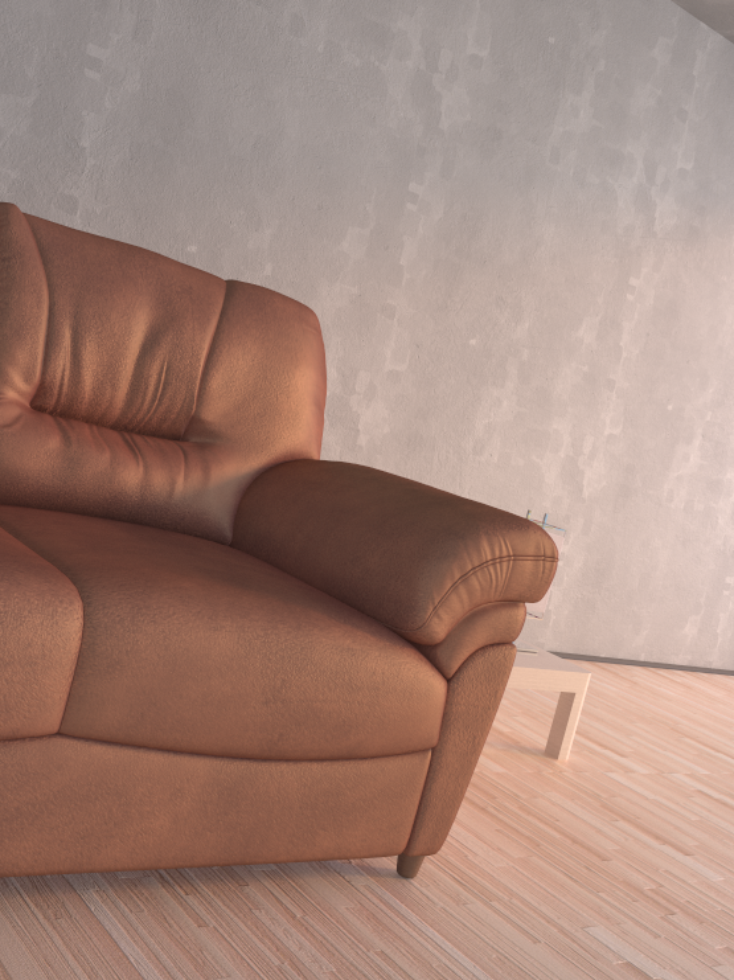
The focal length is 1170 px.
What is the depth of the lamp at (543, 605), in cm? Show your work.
Edge pixels: (547, 512), (519, 650)
True span ≈ 38.1 cm
Span in the image = √((547 - 519)² + (650 - 512)²) = 141 px
Distance = focal length · true span / span in the image = 1170 · 38.1 / 141 = 316.1 cm
